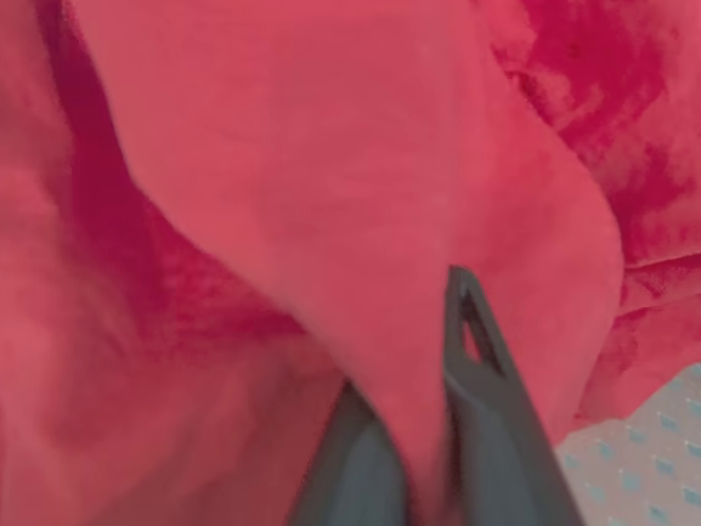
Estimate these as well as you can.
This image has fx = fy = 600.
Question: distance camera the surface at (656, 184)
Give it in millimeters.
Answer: Depth: 145mm.

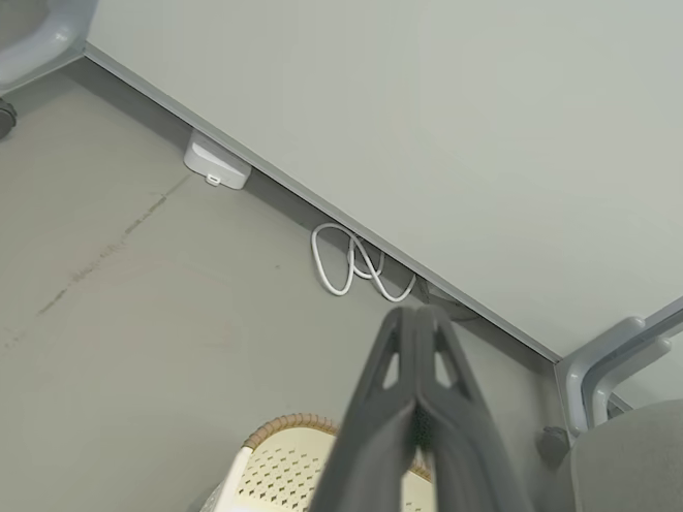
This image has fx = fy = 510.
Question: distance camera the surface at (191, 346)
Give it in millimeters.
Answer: Depth: 624mm.

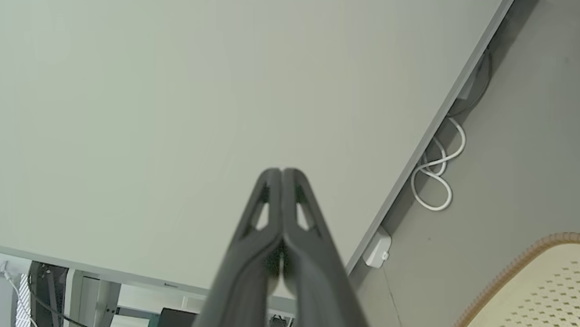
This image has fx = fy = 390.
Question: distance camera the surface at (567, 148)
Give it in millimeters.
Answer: Depth: 578mm.

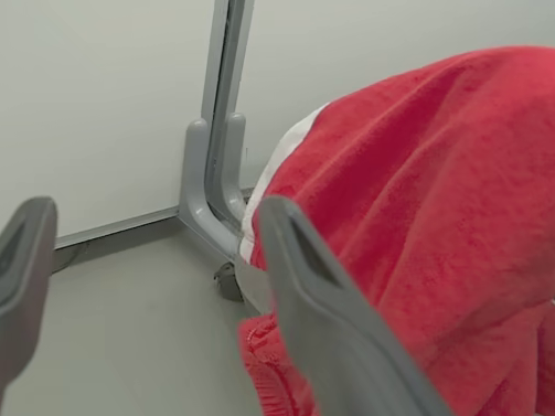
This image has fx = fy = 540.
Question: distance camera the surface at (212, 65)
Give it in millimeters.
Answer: Depth: 830mm.

